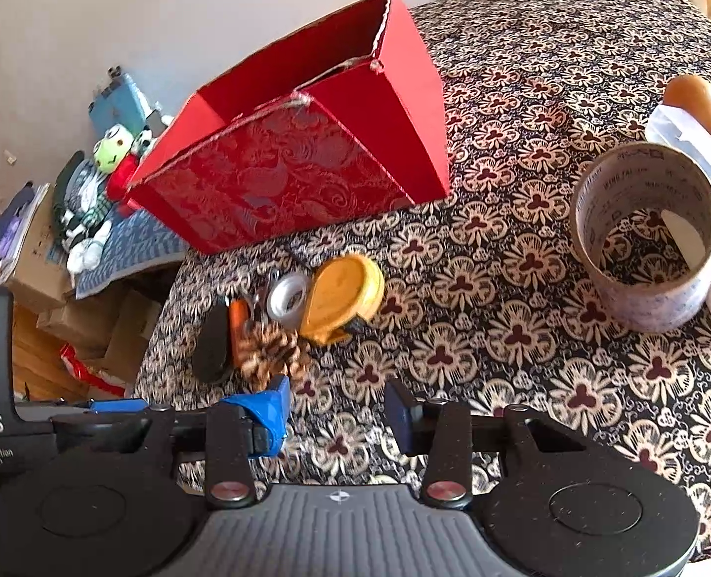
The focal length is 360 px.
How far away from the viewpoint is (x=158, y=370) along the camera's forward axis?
1.132ft

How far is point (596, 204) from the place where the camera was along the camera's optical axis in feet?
0.534

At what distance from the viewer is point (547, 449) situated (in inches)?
2.82

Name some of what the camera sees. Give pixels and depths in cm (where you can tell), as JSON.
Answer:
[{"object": "red box", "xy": [291, 159], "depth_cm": 25.6}, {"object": "pine cone", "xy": [270, 352], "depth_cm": 23.7}, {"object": "wooden gourd", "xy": [697, 100]}, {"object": "cardboard tube", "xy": [647, 238], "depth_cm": 17.3}]

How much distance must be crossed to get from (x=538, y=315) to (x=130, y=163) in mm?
841

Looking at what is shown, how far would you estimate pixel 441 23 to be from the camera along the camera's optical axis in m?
0.443

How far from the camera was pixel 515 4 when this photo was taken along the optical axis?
38.7 cm

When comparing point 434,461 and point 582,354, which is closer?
point 434,461

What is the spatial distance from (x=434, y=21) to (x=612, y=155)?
473mm

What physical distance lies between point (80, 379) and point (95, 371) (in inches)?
3.90

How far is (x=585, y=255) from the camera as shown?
0.465 ft

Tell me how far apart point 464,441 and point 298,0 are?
2.568 ft

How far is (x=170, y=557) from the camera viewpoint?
36 millimetres

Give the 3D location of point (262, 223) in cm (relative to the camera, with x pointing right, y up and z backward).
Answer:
(-8.5, 6.0, -32.9)

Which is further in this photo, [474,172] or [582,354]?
[474,172]

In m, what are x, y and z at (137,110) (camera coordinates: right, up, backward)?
(-0.549, 0.457, -0.740)

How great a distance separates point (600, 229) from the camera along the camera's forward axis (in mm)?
177

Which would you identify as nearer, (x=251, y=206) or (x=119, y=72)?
(x=251, y=206)
